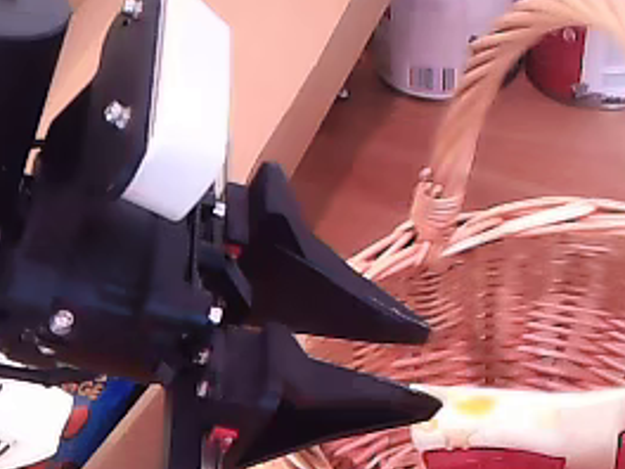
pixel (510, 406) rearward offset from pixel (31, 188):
2.5 inches
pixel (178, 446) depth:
12.2 inches
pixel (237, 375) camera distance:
12.3 inches
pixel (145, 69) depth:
10.8 inches
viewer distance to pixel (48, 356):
12.5 inches
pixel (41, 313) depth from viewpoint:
12.0 inches
